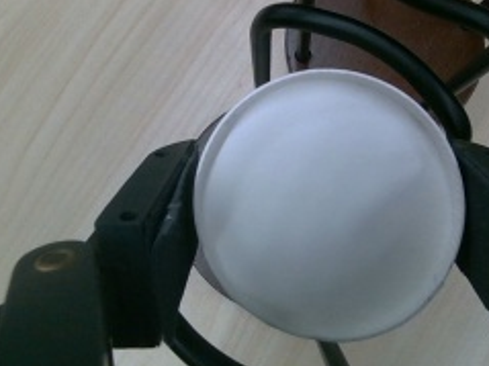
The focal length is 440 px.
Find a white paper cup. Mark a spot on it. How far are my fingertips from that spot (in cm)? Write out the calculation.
Where the fingertips would meet: at (318, 168), depth: about 11.2 cm
White paper cup: at (330, 197), depth: about 8.4 cm
Ahead = object depth - fingertip depth = 8.4 - 11.2 = -2.8 cm
Right of the fingertips: about 0.0 cm
Down from the fingertips: about 0.4 cm
Distance = sqrt(ahead^2 + right^2 + down^2) = sqrt((-2.8)^2 + 0.0^2 + 0.4^2) = 2.8 cm
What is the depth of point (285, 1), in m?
0.250
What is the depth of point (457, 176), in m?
0.085
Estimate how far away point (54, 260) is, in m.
0.066
